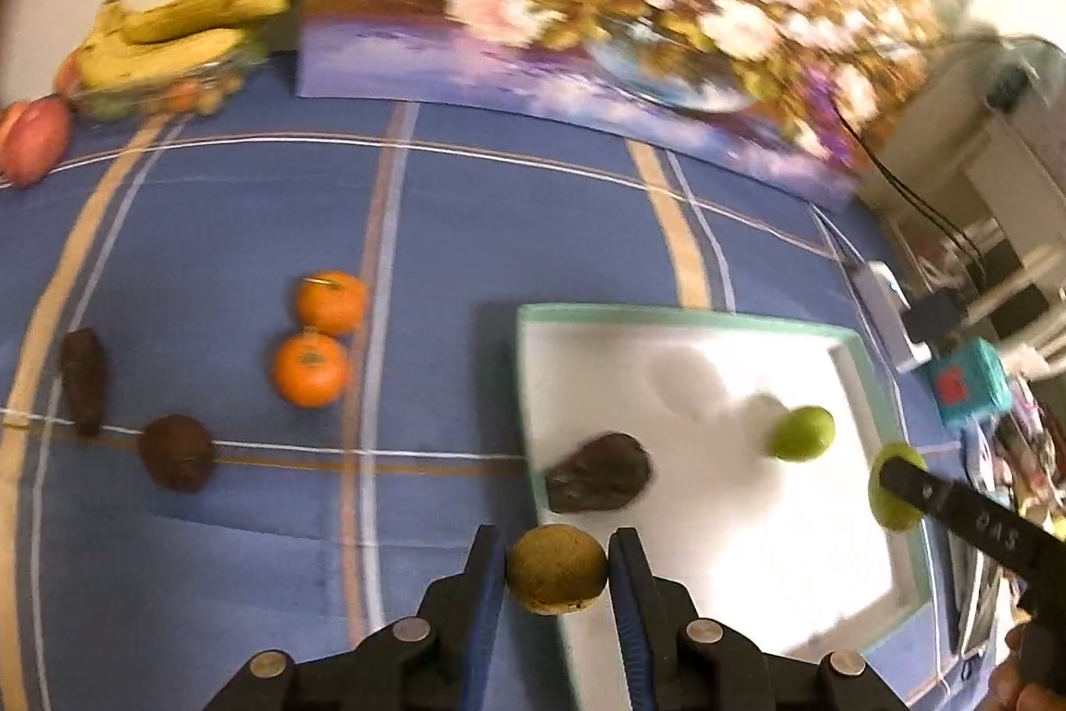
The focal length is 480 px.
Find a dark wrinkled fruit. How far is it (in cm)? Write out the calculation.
Pixel: (605, 475)
Opposite edges: (577, 451), (619, 509)
Span in the image = √((619 − 577)² + (509 − 451)²) = 72 px
True span ≈ 3.3 cm
Distance from the camera = focal length × true span ÷ span in the image = 480 × 3.3 ÷ 72 = 22.0 cm
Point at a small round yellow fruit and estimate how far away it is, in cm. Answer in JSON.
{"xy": [895, 517], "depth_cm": 19.6}
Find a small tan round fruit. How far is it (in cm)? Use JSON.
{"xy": [558, 566], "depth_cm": 10.9}
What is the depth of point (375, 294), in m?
0.244
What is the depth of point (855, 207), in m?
0.520
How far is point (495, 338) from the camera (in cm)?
25.8
